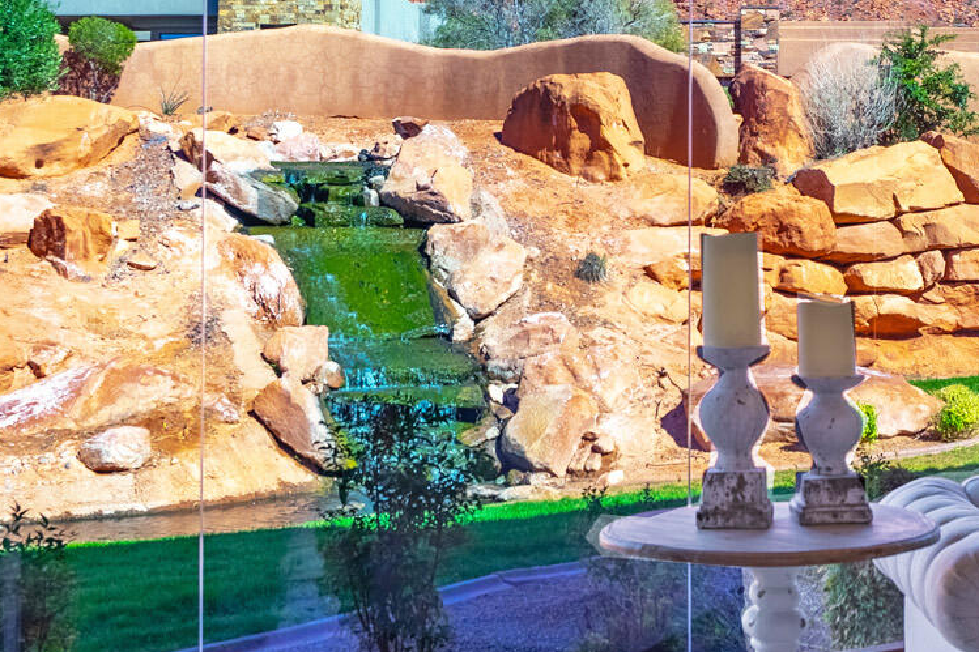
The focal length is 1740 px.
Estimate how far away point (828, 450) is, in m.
3.485
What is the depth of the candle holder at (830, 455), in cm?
356.0
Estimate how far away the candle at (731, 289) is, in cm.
351.0
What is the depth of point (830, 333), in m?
3.502
